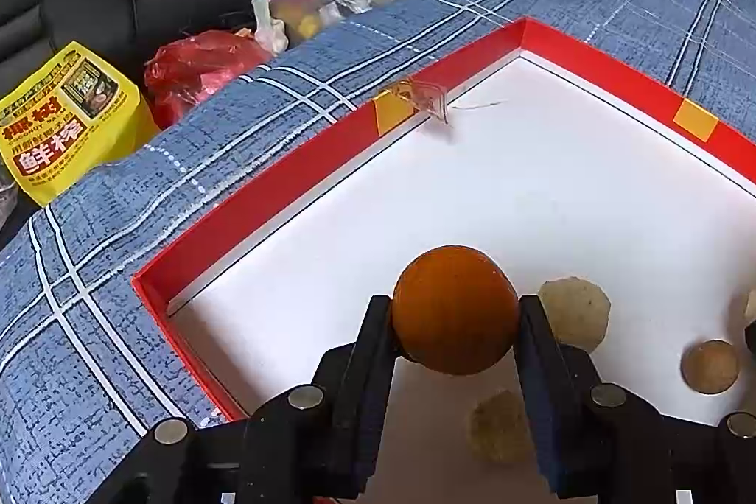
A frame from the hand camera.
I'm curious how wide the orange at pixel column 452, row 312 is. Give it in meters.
0.030 m

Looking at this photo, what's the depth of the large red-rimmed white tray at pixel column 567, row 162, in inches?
8.9 in

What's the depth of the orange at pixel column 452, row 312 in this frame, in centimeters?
9.9 cm

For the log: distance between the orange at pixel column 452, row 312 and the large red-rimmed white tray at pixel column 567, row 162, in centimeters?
14.6 cm

